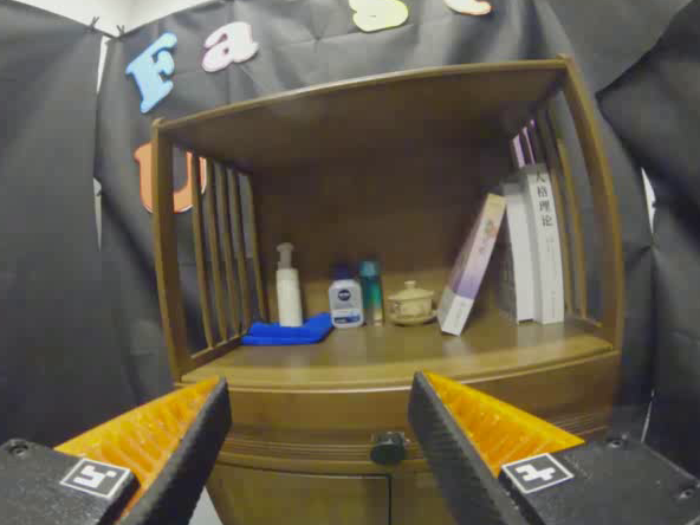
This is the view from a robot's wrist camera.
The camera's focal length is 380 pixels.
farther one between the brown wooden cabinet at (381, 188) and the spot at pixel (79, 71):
The spot at pixel (79, 71)
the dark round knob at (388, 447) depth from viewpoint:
37.0 cm
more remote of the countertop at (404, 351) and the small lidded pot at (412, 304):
The small lidded pot
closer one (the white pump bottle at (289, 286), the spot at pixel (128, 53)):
The white pump bottle at (289, 286)
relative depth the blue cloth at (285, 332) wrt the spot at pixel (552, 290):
11.9 cm
